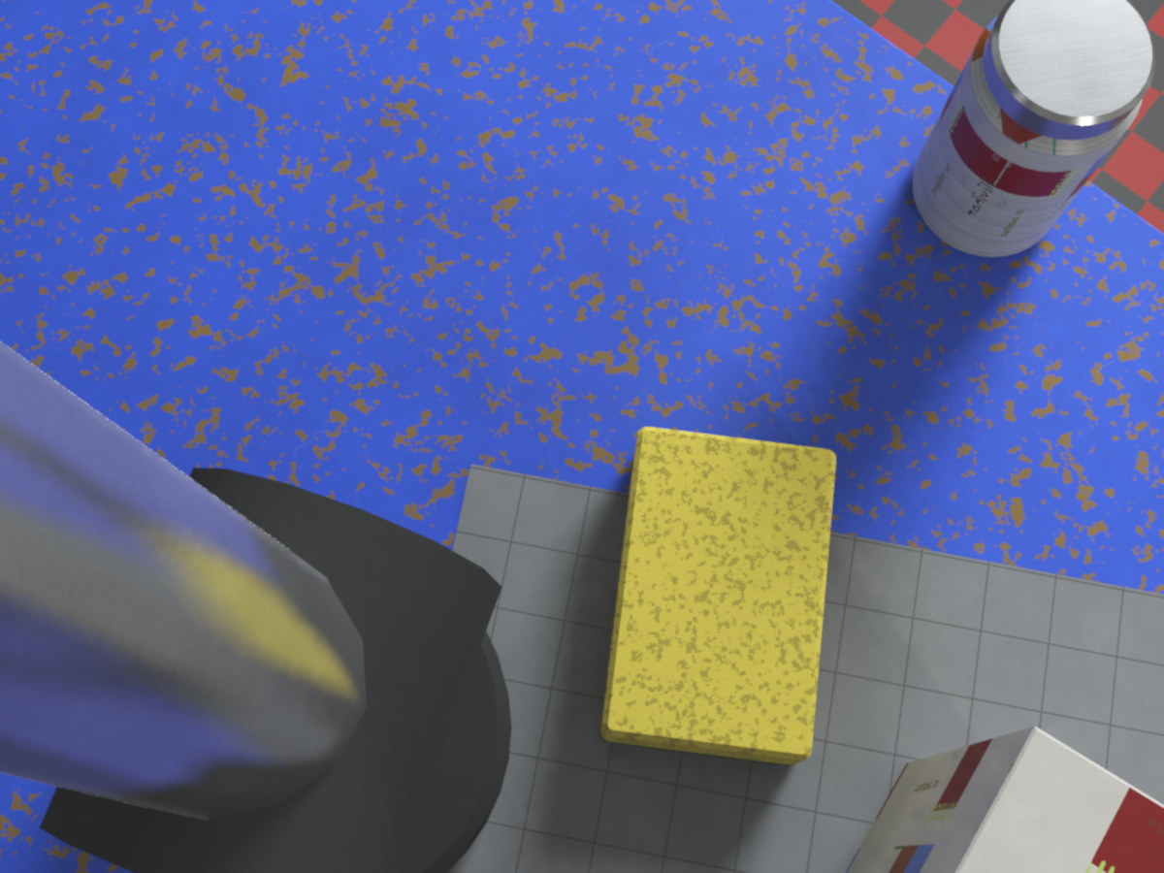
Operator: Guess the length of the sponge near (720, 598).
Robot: 11.5 cm.
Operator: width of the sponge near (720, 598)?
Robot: 7.4 cm.
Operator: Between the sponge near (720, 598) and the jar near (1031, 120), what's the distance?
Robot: 19.7 cm.
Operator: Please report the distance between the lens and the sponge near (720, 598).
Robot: 55.4 cm.
